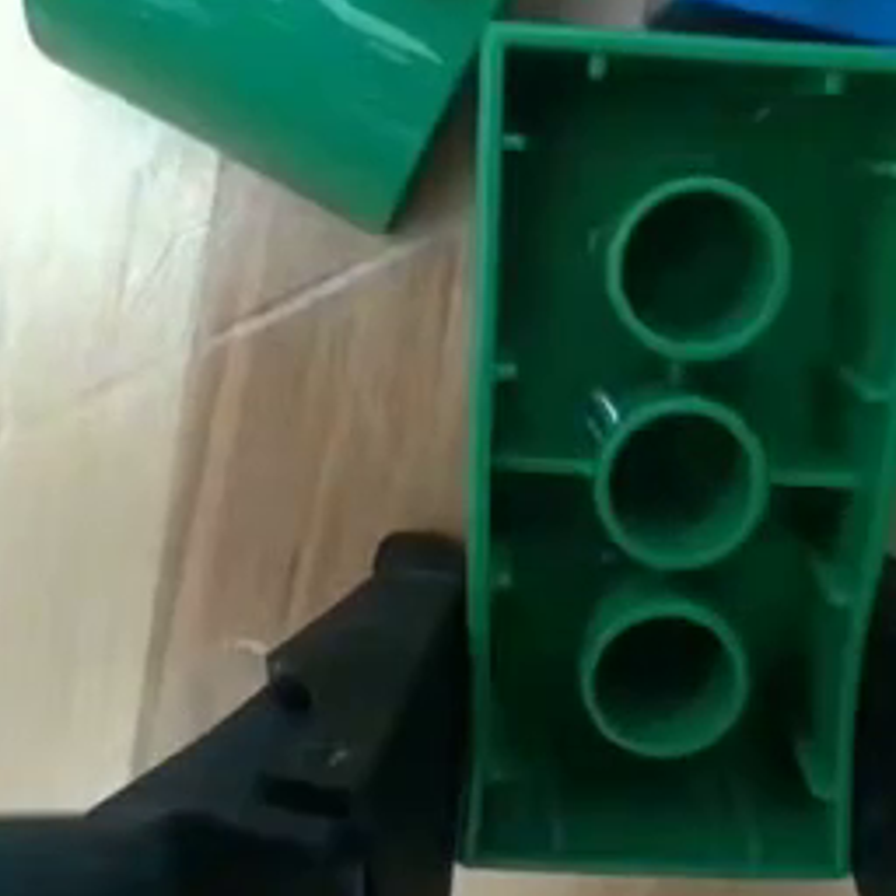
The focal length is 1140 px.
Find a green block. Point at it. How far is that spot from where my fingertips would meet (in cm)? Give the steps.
Where the fingertips would meet: pixel (633, 598), depth ≈ 11.0 cm
Green block: pixel (670, 439), depth ≈ 9.1 cm
Forward = object depth - fingertip depth = 9.1 - 11.0 = -1.9 cm
Right of the fingertips ≈ 0.1 cm
Down from the fingertips ≈ -1.6 cm
Distance = √(forward² + right² + down²) = √((-1.9)² + 0.1² + (-1.6)²) = 2.5 cm
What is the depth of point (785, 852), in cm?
9.1
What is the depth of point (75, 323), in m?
0.09
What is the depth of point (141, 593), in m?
0.10
